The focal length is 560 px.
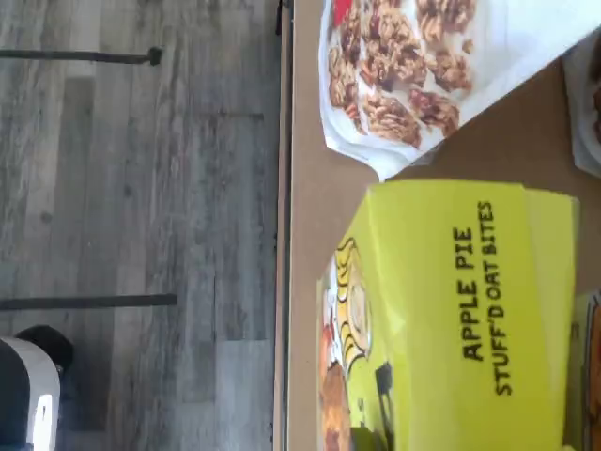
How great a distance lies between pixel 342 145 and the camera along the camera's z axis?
276 millimetres

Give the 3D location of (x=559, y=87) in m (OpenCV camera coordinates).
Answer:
(0.135, -0.079, 0.306)

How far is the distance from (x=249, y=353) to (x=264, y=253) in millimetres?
176

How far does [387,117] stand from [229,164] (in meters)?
0.827

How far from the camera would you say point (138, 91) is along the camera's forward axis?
106.5 centimetres

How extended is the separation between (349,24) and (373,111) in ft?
0.123

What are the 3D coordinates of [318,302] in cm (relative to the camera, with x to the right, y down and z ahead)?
(0.5, 3.0, 25.6)

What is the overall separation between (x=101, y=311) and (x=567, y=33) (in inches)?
36.81

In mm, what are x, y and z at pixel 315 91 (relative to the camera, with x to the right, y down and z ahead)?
(3, -75, 295)

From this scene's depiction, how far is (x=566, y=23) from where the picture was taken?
0.469 feet

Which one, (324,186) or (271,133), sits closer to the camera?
(324,186)

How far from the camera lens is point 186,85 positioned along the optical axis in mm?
1073

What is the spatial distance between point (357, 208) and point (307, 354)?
7.7 cm

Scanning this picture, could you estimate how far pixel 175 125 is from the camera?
1052 mm

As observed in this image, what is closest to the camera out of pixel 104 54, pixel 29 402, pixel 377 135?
pixel 377 135

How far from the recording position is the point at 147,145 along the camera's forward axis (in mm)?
1040

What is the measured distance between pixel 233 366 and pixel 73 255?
1.105ft

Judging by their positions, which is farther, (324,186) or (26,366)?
(26,366)

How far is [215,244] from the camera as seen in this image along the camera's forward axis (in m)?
1.002

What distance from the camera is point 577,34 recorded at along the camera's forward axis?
0.141m

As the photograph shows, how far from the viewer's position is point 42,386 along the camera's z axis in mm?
653

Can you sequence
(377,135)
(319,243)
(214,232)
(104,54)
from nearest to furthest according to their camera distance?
(377,135) < (319,243) < (214,232) < (104,54)

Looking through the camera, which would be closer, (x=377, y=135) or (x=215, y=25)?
(x=377, y=135)
